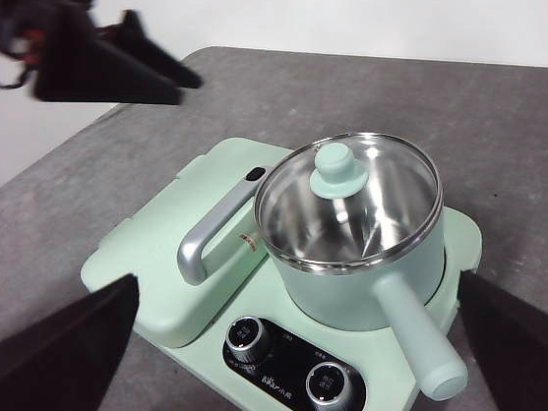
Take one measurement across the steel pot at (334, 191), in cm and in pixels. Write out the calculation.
True span ≈ 17.3 cm
Opposite edges: (319, 321), (406, 141)
Apparent span = √((406 − 319)² + (321 − 141)²) = 200 px
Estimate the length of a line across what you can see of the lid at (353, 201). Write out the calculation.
True span ≈ 15.3 cm
Opposite edges: (260, 227), (438, 178)
Apparent span = √((438 − 260)² + (227 − 178)²) = 185 px
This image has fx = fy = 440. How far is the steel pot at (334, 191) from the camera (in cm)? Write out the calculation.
Depth = focal length × true span / apparent span = 440 × 17.3 / 200 = 38.1 cm
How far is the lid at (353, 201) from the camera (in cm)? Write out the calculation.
Depth = focal length × true span / apparent span = 440 × 15.3 / 185 = 36.4 cm
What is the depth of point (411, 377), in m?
0.336
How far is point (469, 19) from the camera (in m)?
0.716
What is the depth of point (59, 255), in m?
0.637
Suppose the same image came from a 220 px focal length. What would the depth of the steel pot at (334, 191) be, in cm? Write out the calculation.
Depth = focal length × true span / apparent span = 220 × 17.3 / 200 = 19.0 cm
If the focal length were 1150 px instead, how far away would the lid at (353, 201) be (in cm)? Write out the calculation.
Depth = focal length × true span / apparent span = 1150 × 15.3 / 185 = 95.1 cm
